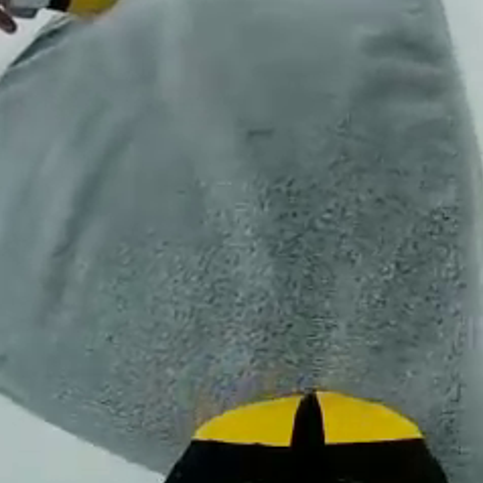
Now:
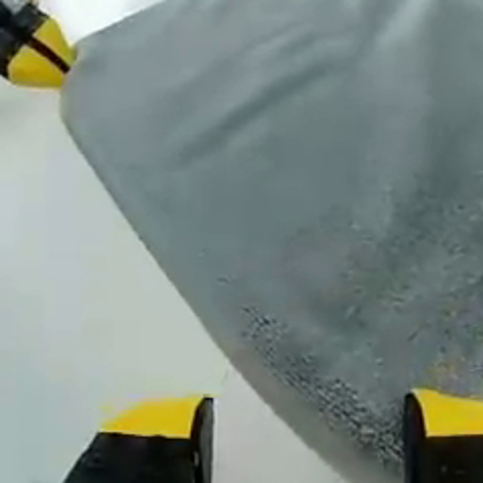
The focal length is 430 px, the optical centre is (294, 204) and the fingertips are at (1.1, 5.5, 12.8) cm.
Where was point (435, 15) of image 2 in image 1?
[194, 25]
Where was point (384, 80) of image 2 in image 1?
[182, 119]
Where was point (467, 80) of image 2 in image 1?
[266, 70]
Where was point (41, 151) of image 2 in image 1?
out of view
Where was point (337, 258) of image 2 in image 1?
[246, 336]
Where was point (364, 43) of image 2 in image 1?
[145, 94]
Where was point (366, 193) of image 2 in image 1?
[231, 250]
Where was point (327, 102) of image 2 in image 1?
[143, 172]
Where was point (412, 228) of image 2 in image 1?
[298, 260]
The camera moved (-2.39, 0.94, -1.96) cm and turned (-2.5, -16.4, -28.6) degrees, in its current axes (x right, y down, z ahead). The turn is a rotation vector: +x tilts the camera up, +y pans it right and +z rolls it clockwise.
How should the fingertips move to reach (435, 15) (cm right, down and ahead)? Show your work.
In image 1: (194, 25)
Lens distortion: too large to triangulate
Estimated depth ≈ 26.1 cm
Right of the camera ≈ 9.6 cm
Down from the camera ≈ -12.9 cm
Offset = (right, down, depth) - fingertips = (9.6, -12.9, 26.1) - (1.1, 5.5, 12.8) = (8.5, -18.4, 13.3) cm
Would the fingertips close on that exact spot? no
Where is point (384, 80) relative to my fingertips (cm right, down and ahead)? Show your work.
In image 1: (182, 119)
Lens distortion: too large to triangulate
Estimated depth ≈ 22.0 cm
Right of the camera ≈ 4.8 cm
Down from the camera ≈ -6.7 cm
Offset = (right, down, depth) - fingertips = (4.8, -6.7, 22.0) - (1.1, 5.5, 12.8) = (3.7, -12.2, 9.2) cm
Would the fingertips close on that exact spot? no
